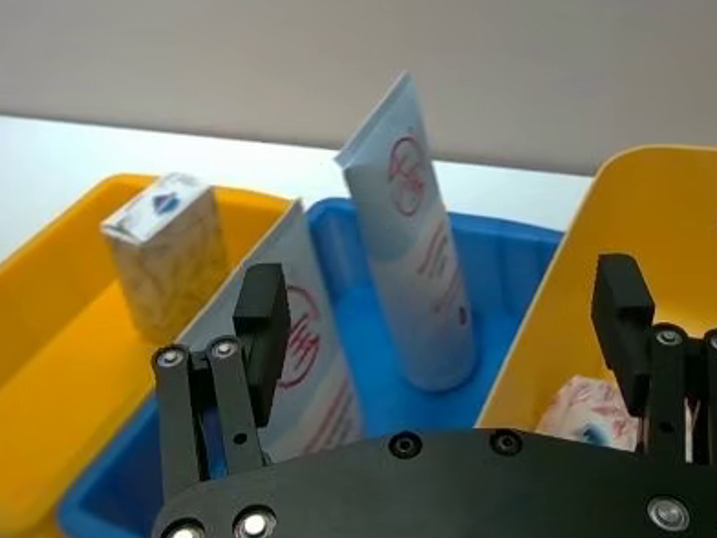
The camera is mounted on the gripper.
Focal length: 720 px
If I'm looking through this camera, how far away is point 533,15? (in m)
0.458 m

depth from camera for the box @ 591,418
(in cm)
28.7 cm

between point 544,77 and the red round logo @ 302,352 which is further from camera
Point 544,77

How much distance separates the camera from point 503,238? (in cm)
39.3 cm

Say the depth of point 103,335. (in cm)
49.9 cm

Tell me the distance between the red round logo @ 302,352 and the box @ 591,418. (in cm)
11.8 cm

